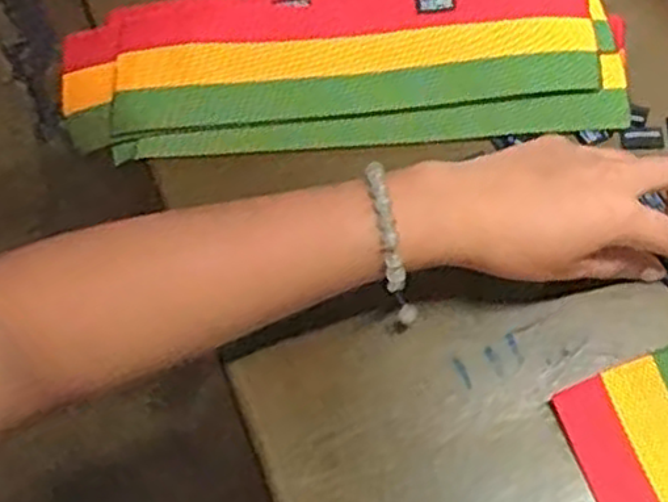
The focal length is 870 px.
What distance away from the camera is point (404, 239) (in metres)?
0.394

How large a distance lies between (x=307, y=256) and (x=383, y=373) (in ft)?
0.286

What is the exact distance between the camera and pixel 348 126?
1.678ft

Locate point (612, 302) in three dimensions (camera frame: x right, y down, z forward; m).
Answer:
(0.146, 0.027, 0.443)

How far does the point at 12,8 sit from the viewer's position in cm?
167.5

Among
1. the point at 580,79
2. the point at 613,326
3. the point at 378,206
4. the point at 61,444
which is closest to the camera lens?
the point at 378,206

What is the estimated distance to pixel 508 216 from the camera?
39.4 cm

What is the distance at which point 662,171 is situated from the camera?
0.400m

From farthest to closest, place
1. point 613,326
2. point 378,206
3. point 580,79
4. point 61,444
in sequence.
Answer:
1. point 61,444
2. point 580,79
3. point 613,326
4. point 378,206

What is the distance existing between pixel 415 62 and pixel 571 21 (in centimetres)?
9.8

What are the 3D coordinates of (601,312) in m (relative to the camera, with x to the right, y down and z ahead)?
(0.139, 0.032, 0.441)

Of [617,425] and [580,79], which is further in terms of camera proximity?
[580,79]

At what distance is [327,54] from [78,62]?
153mm

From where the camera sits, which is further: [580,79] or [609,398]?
[580,79]

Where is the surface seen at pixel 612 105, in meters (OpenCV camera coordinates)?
(0.163, -0.085, 0.486)

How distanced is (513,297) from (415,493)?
0.110 metres

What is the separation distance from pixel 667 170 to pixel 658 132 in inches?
3.51

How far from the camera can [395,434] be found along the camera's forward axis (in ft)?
1.422

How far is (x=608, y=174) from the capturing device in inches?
15.63

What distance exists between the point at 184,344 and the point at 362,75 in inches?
7.81

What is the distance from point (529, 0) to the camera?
1.690ft

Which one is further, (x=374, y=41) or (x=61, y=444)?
(x=61, y=444)

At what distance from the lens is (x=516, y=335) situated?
44.3cm
